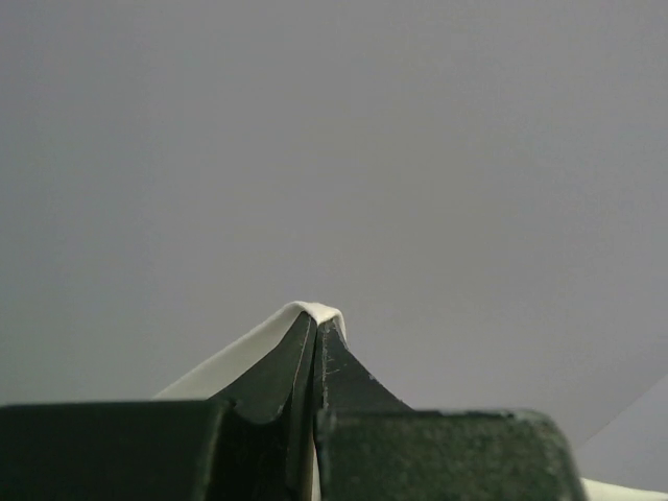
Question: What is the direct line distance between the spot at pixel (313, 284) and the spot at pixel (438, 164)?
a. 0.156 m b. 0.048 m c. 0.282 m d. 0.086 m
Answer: a

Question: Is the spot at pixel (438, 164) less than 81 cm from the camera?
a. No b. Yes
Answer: b

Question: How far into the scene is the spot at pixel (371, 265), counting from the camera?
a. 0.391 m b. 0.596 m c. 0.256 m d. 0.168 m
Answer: a

